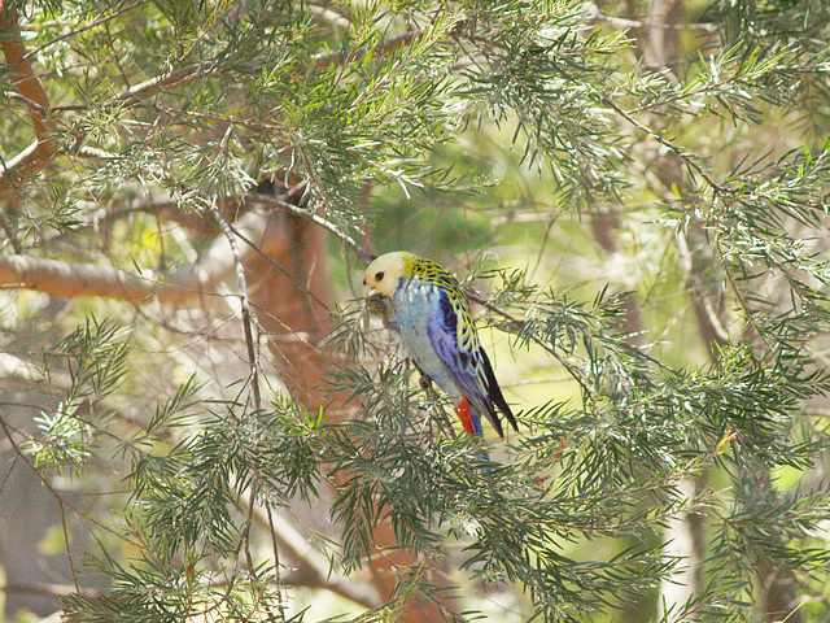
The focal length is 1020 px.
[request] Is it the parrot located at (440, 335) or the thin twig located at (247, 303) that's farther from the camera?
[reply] the parrot
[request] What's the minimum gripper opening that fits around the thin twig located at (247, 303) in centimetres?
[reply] about 0.7cm
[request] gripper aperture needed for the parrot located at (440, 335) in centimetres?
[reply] about 7.4cm
